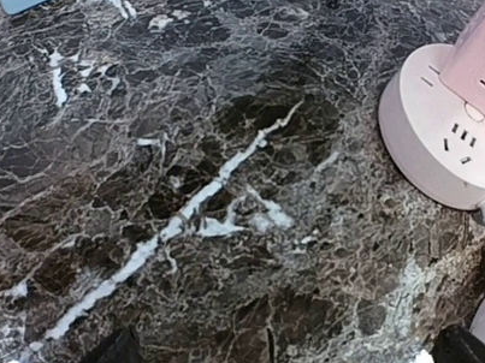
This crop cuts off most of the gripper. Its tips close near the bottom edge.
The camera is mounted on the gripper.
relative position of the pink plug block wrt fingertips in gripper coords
right 9.8 centimeters, up 3.4 centimeters and forward 14.1 centimeters
